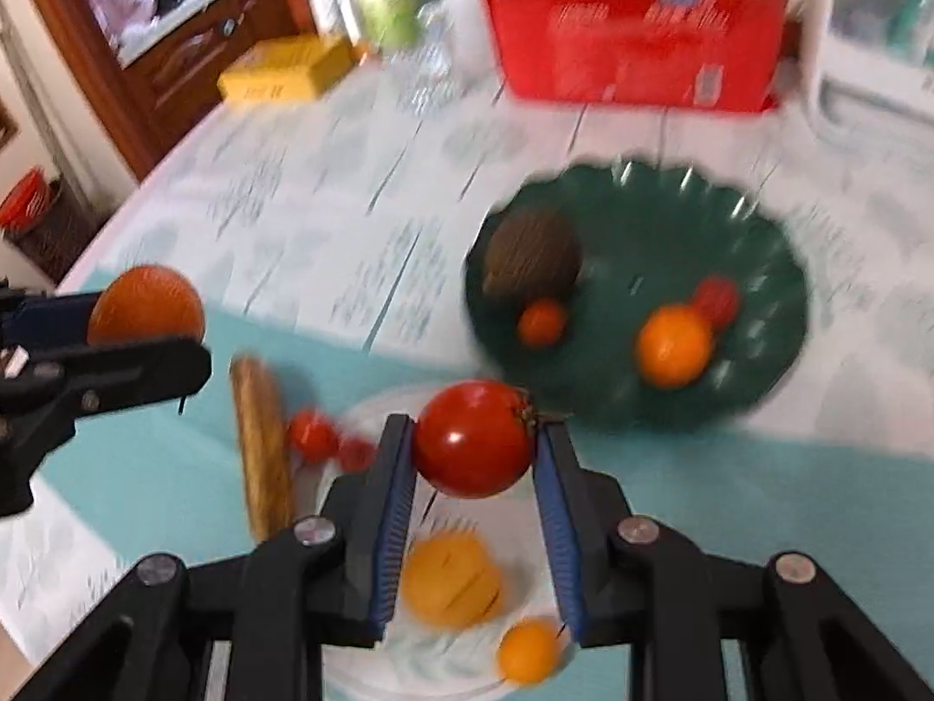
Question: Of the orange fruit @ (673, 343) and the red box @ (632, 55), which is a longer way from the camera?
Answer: the red box

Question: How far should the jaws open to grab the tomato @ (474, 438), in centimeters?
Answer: 2.6 cm

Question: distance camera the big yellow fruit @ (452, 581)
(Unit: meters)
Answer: 0.219 m

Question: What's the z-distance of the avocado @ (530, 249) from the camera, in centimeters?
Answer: 33.3 cm

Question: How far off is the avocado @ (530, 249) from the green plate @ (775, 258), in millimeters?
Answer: 179 mm

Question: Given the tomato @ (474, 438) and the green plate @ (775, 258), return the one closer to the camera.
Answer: the tomato

